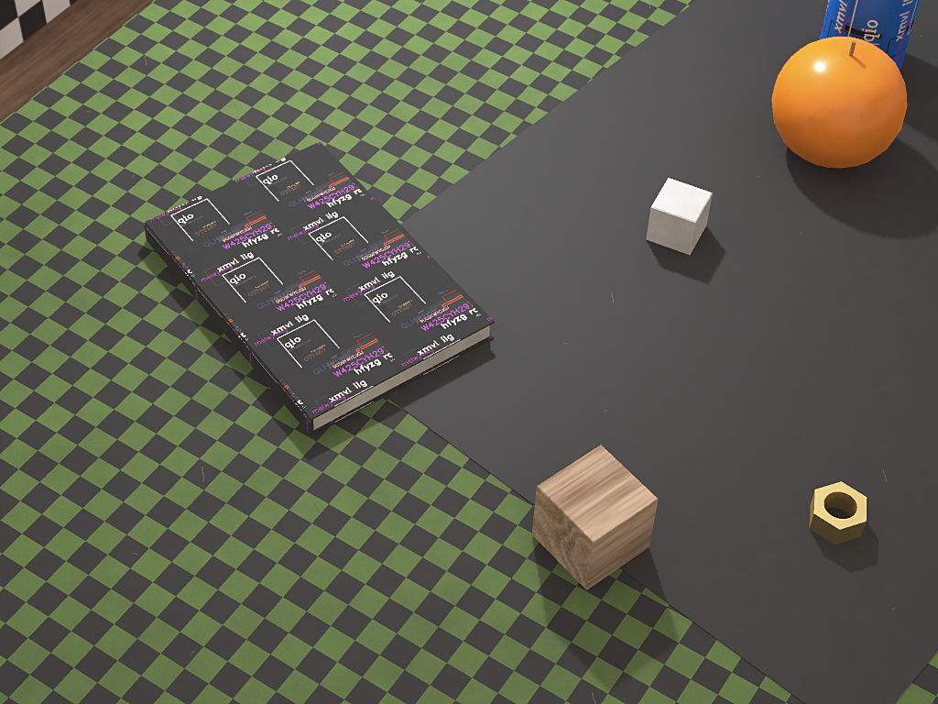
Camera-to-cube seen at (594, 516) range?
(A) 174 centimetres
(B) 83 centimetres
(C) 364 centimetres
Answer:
(B)
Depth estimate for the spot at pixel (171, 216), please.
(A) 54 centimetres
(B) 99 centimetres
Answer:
(B)
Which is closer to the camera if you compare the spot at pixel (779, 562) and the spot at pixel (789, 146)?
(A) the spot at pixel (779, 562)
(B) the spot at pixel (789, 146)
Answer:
(A)
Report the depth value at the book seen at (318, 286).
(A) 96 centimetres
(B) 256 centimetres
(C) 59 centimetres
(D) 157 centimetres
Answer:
(A)
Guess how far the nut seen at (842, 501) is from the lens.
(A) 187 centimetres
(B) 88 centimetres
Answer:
(B)
